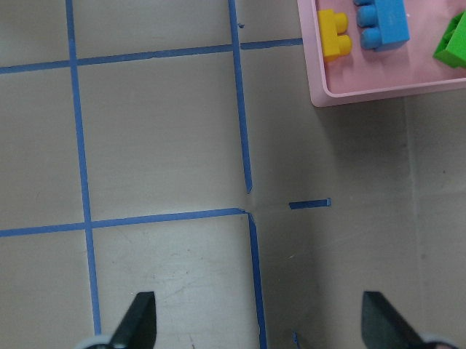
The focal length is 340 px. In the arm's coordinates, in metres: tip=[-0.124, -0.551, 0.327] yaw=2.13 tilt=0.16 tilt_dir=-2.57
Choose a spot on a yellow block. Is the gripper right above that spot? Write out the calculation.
Yellow block: pixel (332, 23)
Spot straight below the gripper: (246, 225)
Gap right in the picture ≈ 0.122 m
Gap up in the picture ≈ 0.275 m
Picture right, in the arm's axes = (cos(yaw), sin(yaw)) = (cos(2.13), sin(2.13)) = (-0.531, 0.848)
Picture up, in the arm's axes = (-sin(yaw), cos(yaw)) = (-0.848, -0.531)
Move = gap right × picture right + gap up × picture up = 0.122 × (-0.531, 0.848) + 0.275 × (-0.848, -0.531) = (-0.298, -0.043) m
Target = tip + move = (-0.124, -0.551) + (-0.298, -0.043) = (-0.422, -0.594) m
Length of the move = √((-0.298)² + (-0.043)²) = 0.301 m
Lined up (within 0.02 m)? 0.301 ≥ 0.02, so no
